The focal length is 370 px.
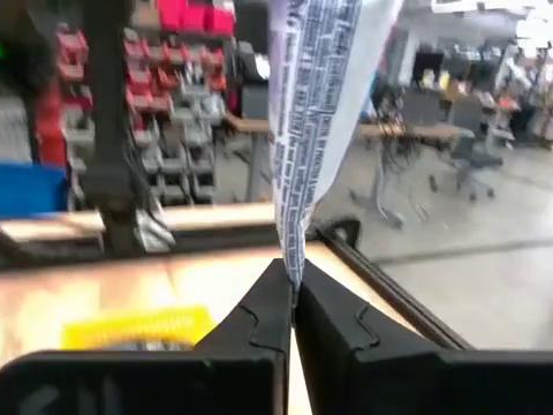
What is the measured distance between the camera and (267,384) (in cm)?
3.5

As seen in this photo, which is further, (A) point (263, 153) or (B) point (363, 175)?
(B) point (363, 175)

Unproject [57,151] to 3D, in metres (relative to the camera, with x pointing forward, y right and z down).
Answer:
(2.195, -1.350, -0.343)

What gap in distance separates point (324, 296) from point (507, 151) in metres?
6.42

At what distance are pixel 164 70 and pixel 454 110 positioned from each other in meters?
3.02

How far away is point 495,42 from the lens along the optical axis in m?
5.05

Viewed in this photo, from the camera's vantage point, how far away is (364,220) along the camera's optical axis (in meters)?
3.04

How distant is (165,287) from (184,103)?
1.71m

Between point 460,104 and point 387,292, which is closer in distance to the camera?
point 387,292

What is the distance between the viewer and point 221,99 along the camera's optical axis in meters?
2.15

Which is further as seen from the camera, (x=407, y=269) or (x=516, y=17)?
(x=516, y=17)

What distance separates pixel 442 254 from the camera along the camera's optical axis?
8.770 ft

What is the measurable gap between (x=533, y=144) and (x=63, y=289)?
6426 millimetres

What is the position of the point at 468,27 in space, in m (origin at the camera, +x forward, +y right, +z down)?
(4.945, 2.457, -2.320)

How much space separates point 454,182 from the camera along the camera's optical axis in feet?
14.23

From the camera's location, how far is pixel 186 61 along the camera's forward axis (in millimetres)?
1986

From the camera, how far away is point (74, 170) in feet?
6.49

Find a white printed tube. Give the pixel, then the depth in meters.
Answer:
(313, 104), 0.081 meters
